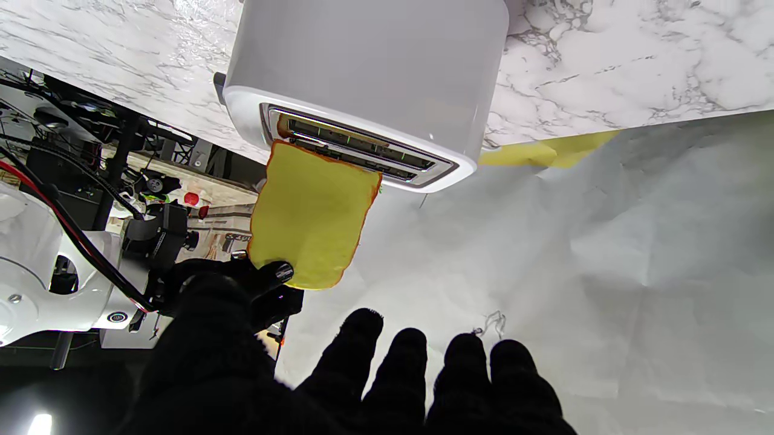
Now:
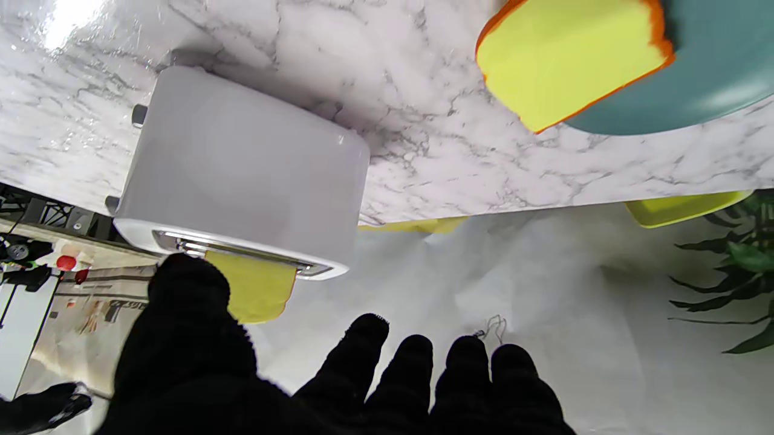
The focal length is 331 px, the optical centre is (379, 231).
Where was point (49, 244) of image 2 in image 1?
[178, 180]
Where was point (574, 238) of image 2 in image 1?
[757, 172]
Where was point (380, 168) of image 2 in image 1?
[510, 58]
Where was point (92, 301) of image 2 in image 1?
[212, 234]
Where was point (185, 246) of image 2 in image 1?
[293, 135]
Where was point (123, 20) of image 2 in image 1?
out of view
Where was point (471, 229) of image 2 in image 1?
[601, 162]
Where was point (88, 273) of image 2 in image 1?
[208, 210]
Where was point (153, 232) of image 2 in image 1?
[261, 105]
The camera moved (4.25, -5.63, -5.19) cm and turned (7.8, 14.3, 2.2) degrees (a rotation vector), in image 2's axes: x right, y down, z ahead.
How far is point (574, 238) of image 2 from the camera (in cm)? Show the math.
In image 1: (757, 172)
Lens distortion: too large to triangulate
Depth ≈ 78.1 cm
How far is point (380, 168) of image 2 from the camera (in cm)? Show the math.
In image 1: (510, 58)
Lens distortion: small
With the camera's turn undone = (510, 58) rotated by (-7.8, -14.3, -2.2) degrees = (412, 117)
Shift in y = 117 - 168 = -51 px
Pixels from centre = 117 - 231 = -114 px
Depth = (focal length × move down - pixels from centre × move ahead) / shift = (331 × (-5.63) - (-114) × (-5.19)) / (-51) = (-1863.53 - 591.66) / (-51) = -2455.19 / (-51) = 48.1 cm
